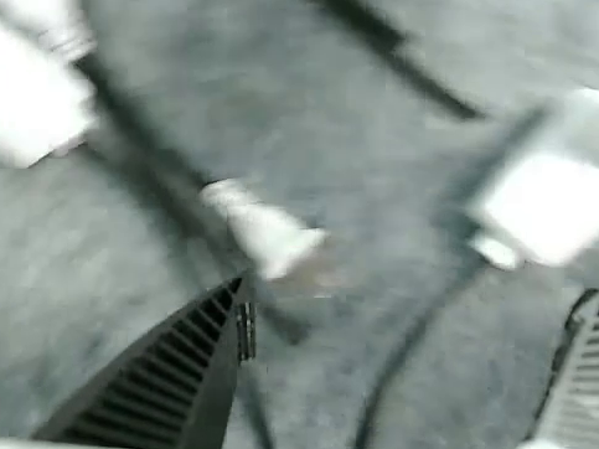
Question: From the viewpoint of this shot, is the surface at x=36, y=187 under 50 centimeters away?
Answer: yes

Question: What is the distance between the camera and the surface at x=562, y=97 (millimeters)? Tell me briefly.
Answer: The surface at x=562, y=97 has a depth from the camera of 183 millimeters.

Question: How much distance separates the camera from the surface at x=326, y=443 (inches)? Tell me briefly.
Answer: The estimated depth of the surface at x=326, y=443 from the camera is 7.6 inches.

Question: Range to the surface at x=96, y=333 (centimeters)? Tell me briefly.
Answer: Measured from the camera, the surface at x=96, y=333 is 20.1 centimeters away.

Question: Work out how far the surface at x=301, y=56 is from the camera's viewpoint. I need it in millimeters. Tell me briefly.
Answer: The depth of the surface at x=301, y=56 is 192 millimeters.

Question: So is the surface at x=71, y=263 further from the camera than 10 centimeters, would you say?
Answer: yes

